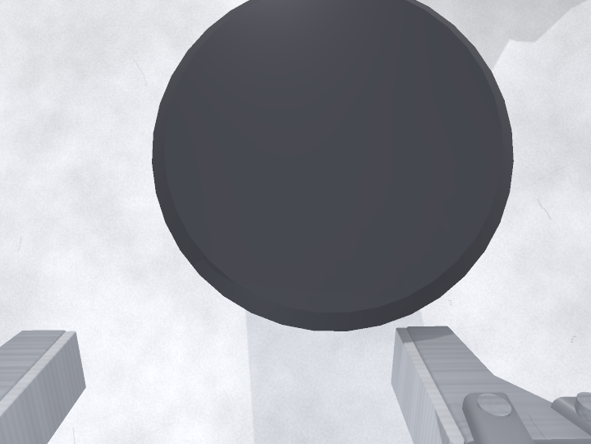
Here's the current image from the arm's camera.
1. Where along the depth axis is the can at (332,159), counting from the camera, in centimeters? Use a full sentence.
In camera coordinates, the can at (332,159) has a depth of 8 centimeters.
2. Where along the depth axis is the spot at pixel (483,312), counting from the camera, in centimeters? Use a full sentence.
Relative to the camera, the spot at pixel (483,312) sits at a depth of 18 centimeters.
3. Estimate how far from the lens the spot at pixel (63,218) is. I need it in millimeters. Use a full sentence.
From the viewpoint of this photo, the spot at pixel (63,218) is 191 millimeters away.
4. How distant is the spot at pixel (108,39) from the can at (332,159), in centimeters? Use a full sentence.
A straight line from the can at (332,159) to the spot at pixel (108,39) would be 18 centimeters long.
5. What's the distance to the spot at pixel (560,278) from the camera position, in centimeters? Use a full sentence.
From the lens, the spot at pixel (560,278) is about 18 centimeters away.
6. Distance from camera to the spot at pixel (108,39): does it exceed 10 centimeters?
yes
